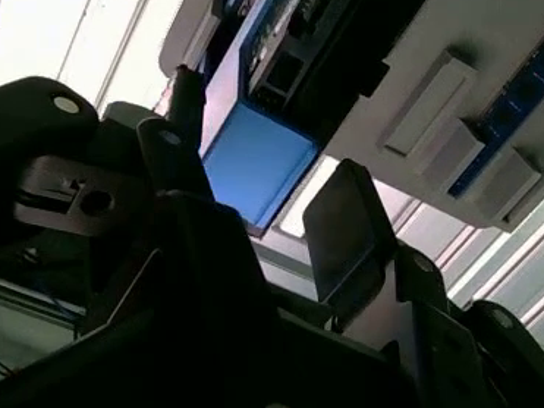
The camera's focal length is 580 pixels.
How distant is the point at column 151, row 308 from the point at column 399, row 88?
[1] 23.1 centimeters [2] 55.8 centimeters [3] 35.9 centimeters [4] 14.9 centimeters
1

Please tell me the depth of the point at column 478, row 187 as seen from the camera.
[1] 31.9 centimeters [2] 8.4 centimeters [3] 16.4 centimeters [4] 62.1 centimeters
1

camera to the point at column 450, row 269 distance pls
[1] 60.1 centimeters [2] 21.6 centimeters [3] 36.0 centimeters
3

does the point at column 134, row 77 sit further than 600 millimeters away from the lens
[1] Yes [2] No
2

